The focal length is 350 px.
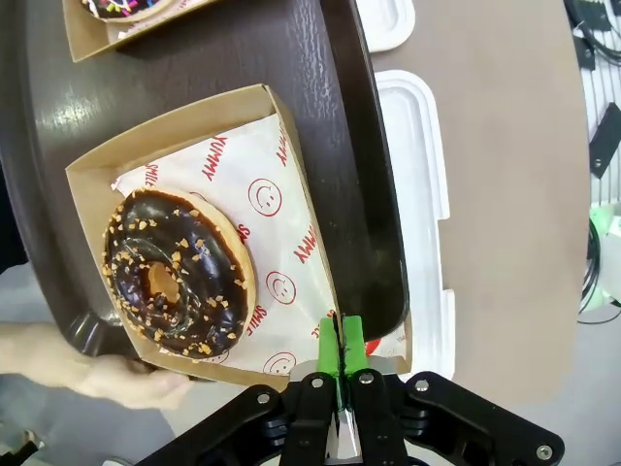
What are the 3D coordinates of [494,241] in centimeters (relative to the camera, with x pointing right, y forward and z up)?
(24.9, 43.2, -0.4)

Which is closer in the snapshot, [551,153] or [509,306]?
[551,153]

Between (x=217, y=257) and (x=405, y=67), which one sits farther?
(x=405, y=67)

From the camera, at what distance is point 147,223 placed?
5.98 inches

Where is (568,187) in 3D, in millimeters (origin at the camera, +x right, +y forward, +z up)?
(364, 399, 71)

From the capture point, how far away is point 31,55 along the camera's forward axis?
0.196 metres

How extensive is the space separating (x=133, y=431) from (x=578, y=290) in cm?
252.3

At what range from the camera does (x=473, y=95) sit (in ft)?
1.223

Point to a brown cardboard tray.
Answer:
(164, 147)

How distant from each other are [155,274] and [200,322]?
0.111ft

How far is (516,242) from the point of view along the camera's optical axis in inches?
16.91

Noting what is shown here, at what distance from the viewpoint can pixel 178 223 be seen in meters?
0.149

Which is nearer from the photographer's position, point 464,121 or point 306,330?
point 306,330

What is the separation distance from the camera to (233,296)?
154 mm

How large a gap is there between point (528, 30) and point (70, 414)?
3.083m

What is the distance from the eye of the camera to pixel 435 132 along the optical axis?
0.367 m

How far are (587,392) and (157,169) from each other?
237.1cm

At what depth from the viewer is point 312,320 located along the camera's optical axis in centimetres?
17.1
